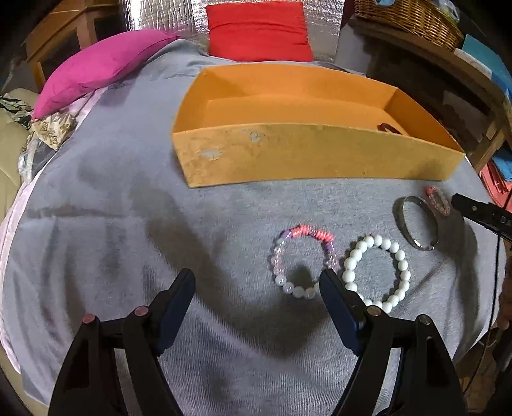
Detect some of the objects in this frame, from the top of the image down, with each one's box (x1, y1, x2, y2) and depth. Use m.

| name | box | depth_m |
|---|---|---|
| orange cardboard box | [172, 63, 464, 187] | 0.232 |
| brown bracelet | [377, 123, 402, 135] | 0.230 |
| silver metal bangle | [399, 196, 439, 251] | 0.164 |
| pink and clear bead bracelet | [271, 224, 340, 299] | 0.143 |
| white bead bracelet | [342, 235, 411, 313] | 0.129 |

